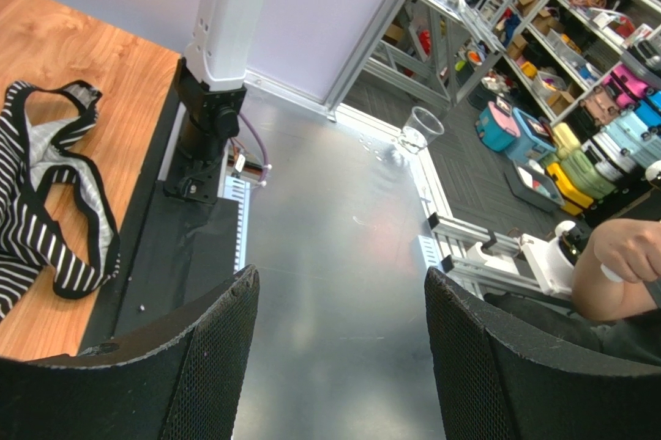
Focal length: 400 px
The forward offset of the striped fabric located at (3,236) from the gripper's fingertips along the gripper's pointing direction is 5.7 inches.
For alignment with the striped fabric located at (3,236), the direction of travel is left.
